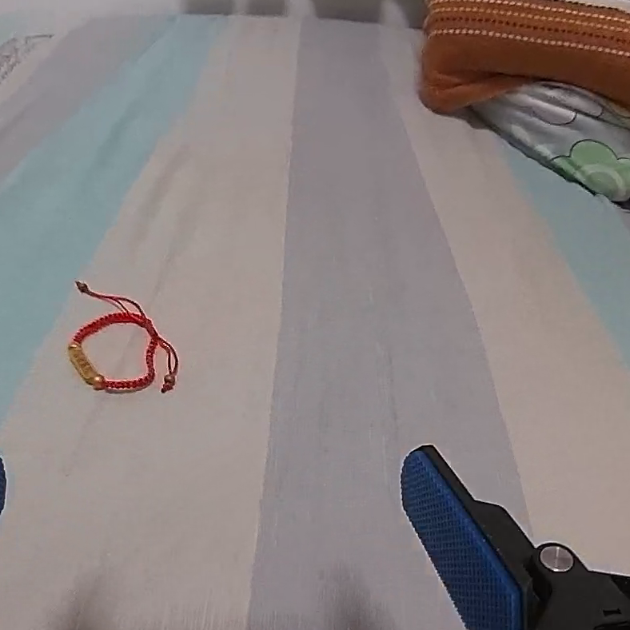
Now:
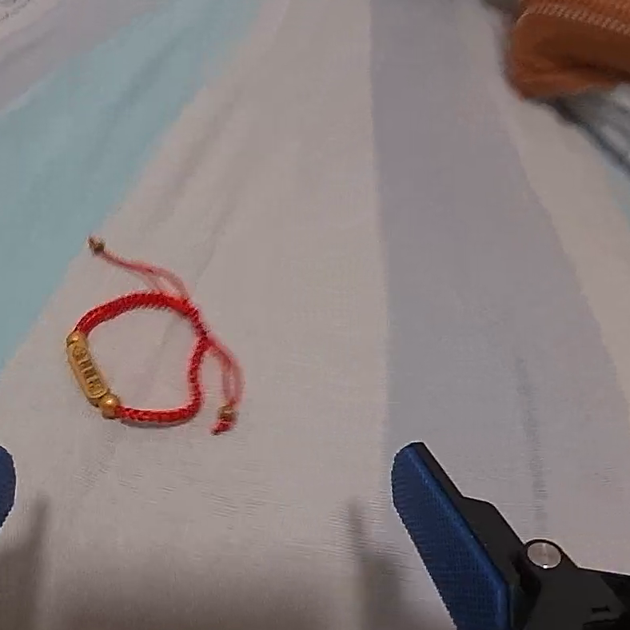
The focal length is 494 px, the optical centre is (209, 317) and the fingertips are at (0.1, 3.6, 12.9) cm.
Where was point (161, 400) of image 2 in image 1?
[130, 374]
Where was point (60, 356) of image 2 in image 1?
[65, 357]
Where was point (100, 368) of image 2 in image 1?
[90, 361]
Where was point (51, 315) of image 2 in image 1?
[57, 333]
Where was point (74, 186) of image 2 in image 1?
[63, 244]
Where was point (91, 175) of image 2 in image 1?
[74, 235]
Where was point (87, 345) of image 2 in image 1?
[81, 349]
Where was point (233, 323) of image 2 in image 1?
[172, 326]
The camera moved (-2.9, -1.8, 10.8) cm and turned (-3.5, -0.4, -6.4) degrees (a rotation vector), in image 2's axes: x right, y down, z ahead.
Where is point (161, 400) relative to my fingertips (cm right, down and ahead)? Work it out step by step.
Same point in image 1: (130, 374)
Lens distortion: small
Corrected for the turn = (130, 374) rotated by (3.5, 0.4, 6.4) degrees = (130, 335)
Disparity in y = 335 - 400 = -65 px
Pixels from centre = 335 - 317 = 18 px
Depth = (focal length × move down - pixels from centre × move ahead) / disparity = (494 × (-1.8) - 18 × 10.8) / (-65) = (-889.2 - 194.4) / (-65) = -1083.6 / (-65) = 16.7 cm
Right of the camera = (x - centre x) × depth / focal length = (161 - 209) × 16.7 / 494 = -1.6 cm
Down from the camera = (y - centre y) × depth / focal length = (400 - 317) × 16.7 / 494 = 2.8 cm
From the fingertips = (right, down, depth) - fingertips = (-1.6, 2.8, 16.7) - (0.1, 3.6, 12.9) = (-1.7, -0.8, 3.8) cm
Between the fingers? no
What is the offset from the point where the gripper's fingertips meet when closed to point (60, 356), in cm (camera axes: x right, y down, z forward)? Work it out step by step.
Same point in image 1: (65, 357)
Lens distortion: small
Corrected for the turn = (65, 357) rotated by (3.5, 0.4, 6.4) degrees = (67, 311)
Disparity in y = 311 - 356 = -45 px
Pixels from centre = 311 - 317 = -6 px
Depth = (focal length × move down - pixels from centre × move ahead) / disparity = (494 × (-1.8) - (-6) × 10.8) / (-45) = (-889.2 - (-64.8)) / (-45) = -824.4 / (-45) = 18.3 cm
Right of the camera ≈ -5.7 cm
Down from the camera ≈ 1.5 cm
From the fingertips = (right, down, depth) - fingertips = (-5.7, 1.5, 18.3) - (0.1, 3.6, 12.9) = (-5.8, -2.1, 5.4) cm
Between the fingers? no
